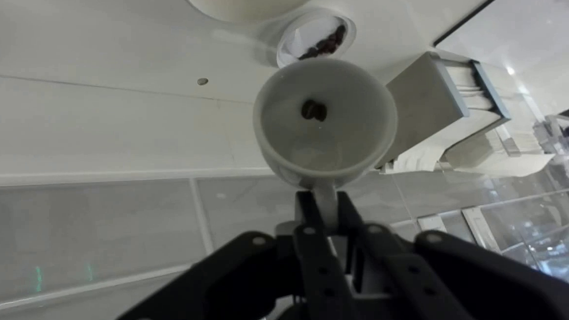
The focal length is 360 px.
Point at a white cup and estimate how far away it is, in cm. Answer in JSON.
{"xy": [320, 153], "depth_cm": 20.2}
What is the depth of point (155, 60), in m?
0.366
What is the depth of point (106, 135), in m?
0.397
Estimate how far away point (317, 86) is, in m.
0.183
